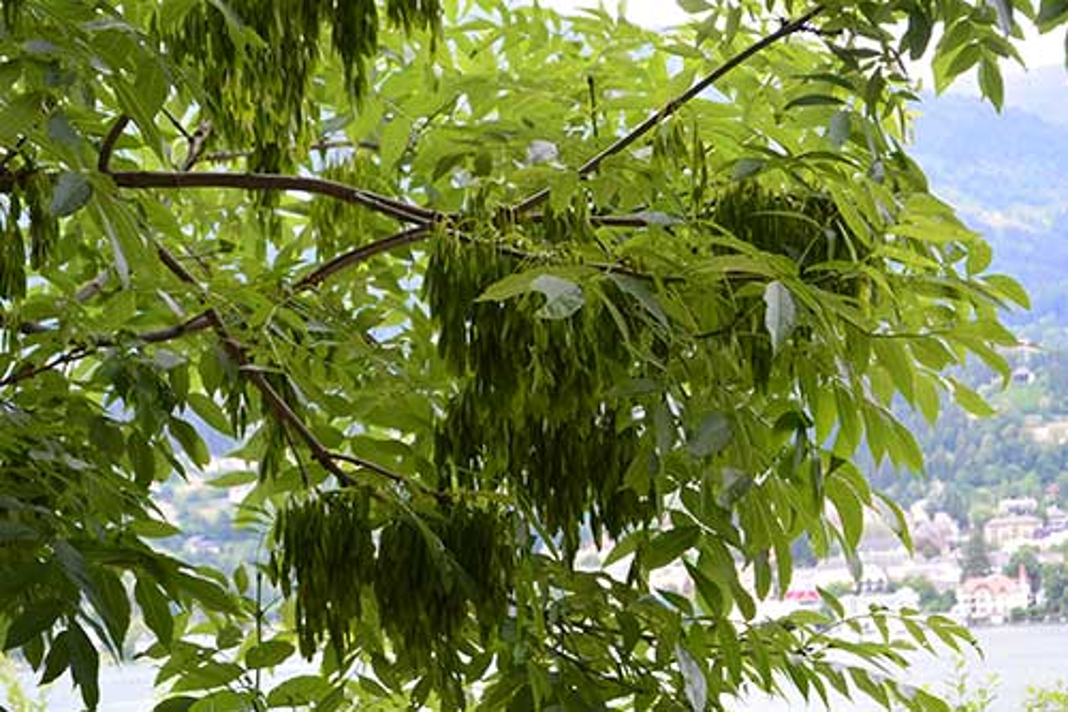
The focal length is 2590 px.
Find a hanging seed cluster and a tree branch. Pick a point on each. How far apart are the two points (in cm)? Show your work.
Hanging seed cluster: at (532, 398), depth ~ 210.3 cm
Tree branch: at (280, 184), depth ~ 237.3 cm
Offset across the image ~ 30.0 cm
Depth offset = 237.3 - 210.3 = 27.0 cm
Total distance = sqrt(offset across the image**2 + depth offset**2) = sqrt(30.0**2 + 27.0**2) = 40.4 cm
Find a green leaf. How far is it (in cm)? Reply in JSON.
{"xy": [545, 285], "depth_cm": 198.0}
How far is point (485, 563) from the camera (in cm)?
220.5
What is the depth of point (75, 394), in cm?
260.0
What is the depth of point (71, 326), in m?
2.53
